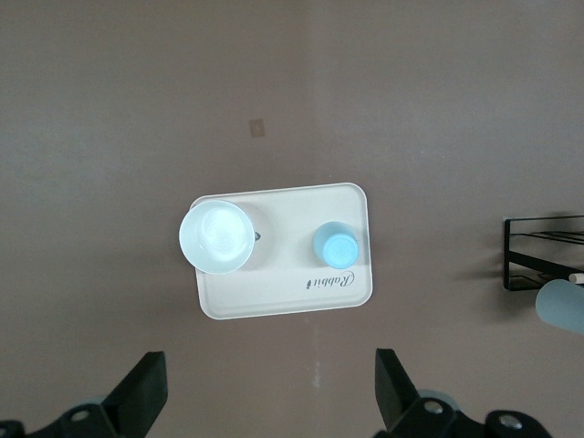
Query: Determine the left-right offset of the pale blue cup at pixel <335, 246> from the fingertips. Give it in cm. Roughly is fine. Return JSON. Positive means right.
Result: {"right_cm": 7}
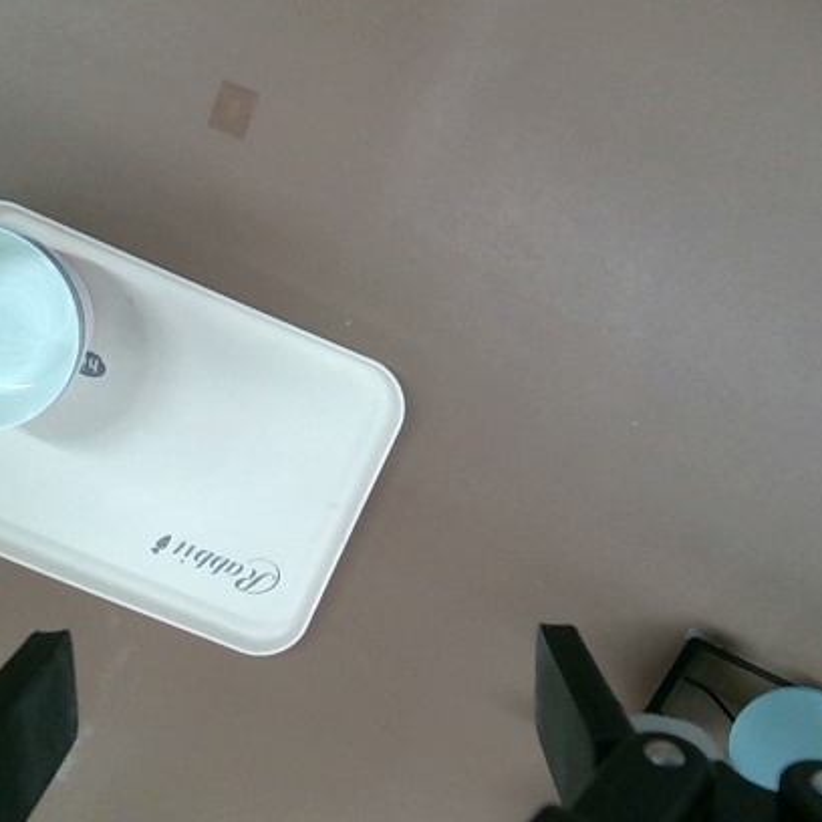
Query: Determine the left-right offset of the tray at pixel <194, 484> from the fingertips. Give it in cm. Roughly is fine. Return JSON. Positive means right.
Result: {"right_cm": -10}
